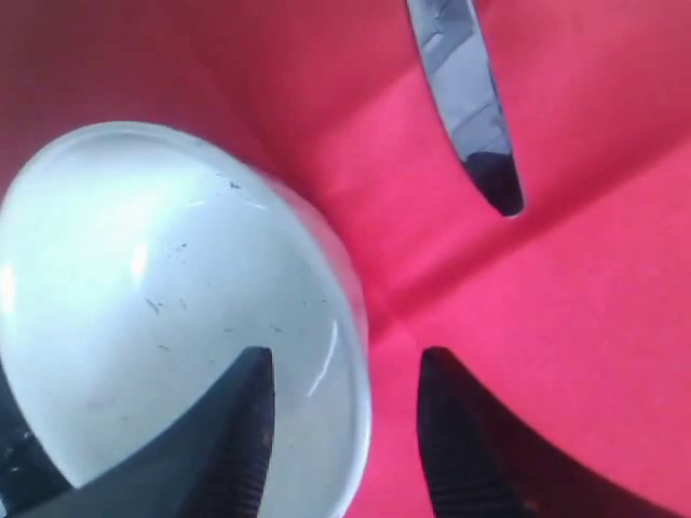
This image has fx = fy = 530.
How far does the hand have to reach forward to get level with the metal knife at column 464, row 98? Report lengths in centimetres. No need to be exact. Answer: Approximately 5 cm.
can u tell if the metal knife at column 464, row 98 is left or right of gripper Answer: Pretty sure it's right.
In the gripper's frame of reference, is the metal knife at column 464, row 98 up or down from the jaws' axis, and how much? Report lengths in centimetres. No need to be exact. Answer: Move 6 cm up.
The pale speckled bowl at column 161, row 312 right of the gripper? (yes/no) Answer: no
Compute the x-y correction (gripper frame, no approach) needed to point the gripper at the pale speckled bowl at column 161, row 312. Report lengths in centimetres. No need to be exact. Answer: Go 7 cm left and 2 cm down.
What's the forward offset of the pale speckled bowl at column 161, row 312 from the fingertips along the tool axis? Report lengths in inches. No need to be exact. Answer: 3 in.
